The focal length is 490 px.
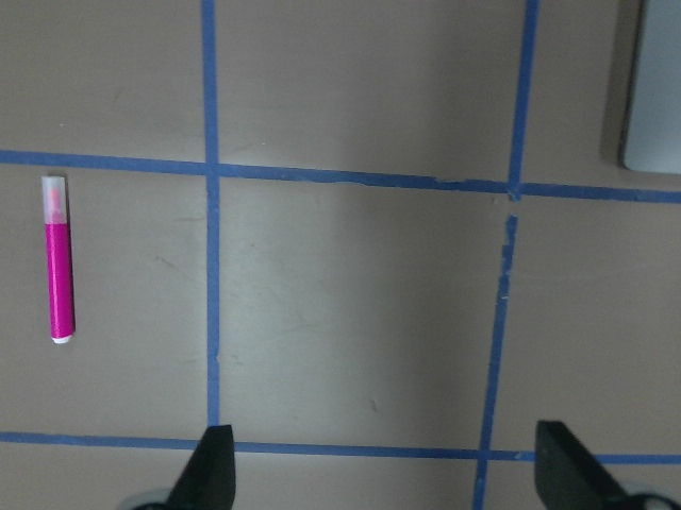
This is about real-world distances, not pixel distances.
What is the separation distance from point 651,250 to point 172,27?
42.2 centimetres

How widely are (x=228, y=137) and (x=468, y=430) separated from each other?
328mm

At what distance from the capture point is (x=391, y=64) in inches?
14.74

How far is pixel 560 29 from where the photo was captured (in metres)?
0.373

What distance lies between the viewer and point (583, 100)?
38.6 centimetres

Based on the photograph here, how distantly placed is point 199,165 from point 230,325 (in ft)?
0.441

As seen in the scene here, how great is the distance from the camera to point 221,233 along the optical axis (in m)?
0.398

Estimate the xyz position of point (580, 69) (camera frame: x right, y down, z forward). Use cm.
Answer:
(18.3, -14.5, 38.0)

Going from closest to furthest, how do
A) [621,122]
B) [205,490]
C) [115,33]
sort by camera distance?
1. [205,490]
2. [115,33]
3. [621,122]

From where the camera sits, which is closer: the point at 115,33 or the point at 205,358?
the point at 115,33

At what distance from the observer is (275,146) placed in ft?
1.262

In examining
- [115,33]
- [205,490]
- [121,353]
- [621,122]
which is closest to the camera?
[205,490]

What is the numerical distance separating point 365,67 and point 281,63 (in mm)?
63

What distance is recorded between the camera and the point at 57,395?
423 mm

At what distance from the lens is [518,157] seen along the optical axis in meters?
0.394

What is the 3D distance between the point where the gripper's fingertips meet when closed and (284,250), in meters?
0.258

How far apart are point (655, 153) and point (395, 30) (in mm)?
227

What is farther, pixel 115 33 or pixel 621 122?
pixel 621 122

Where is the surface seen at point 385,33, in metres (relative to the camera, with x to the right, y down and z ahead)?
(0.032, -0.168, 0.370)

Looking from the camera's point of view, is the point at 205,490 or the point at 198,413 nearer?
the point at 205,490

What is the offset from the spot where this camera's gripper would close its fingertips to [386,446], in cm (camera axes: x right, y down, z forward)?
(2.7, 11.4, 28.6)

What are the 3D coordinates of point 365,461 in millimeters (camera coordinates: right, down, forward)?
(20, 186, 449)

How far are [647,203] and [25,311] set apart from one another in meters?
0.521

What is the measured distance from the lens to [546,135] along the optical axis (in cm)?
39.0

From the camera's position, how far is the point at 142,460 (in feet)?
1.444

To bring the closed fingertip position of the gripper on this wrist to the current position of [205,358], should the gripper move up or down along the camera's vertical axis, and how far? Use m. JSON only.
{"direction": "down", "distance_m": 0.029}

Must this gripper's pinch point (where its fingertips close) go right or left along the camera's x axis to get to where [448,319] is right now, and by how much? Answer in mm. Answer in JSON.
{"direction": "right", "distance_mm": 77}
